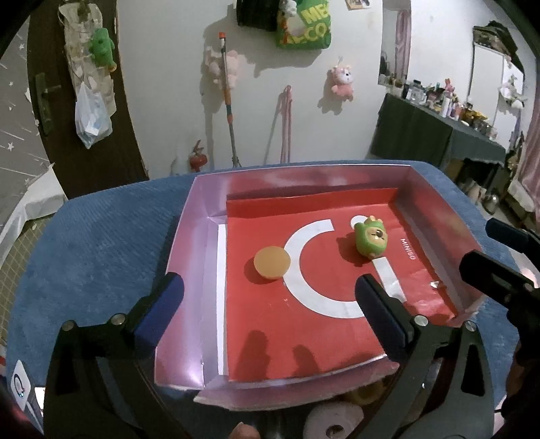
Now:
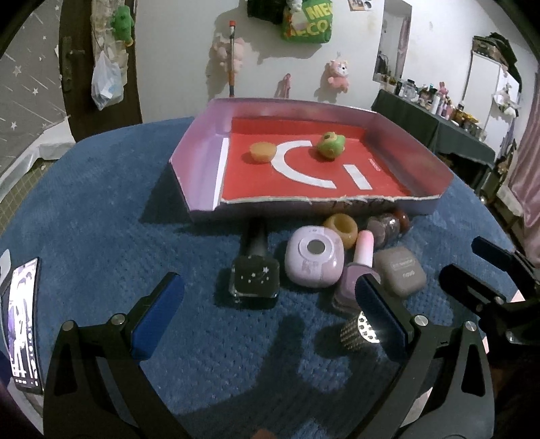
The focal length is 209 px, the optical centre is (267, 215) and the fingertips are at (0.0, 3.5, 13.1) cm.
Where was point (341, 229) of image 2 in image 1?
[364, 396]
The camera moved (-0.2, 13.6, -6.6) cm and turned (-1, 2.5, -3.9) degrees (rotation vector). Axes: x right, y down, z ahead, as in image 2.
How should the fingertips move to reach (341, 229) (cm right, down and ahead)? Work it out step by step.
Same point in image 1: (364, 396)
Lens distortion: too large to triangulate
Depth ≈ 18.5 cm
Right of the camera ≈ 6.8 cm
Down from the camera ≈ 1.3 cm
From the fingertips = (right, down, depth) - fingertips = (6.8, 1.3, 18.5) - (0.0, 3.5, 13.1) = (6.8, -2.2, 5.4) cm
Between the fingers? no
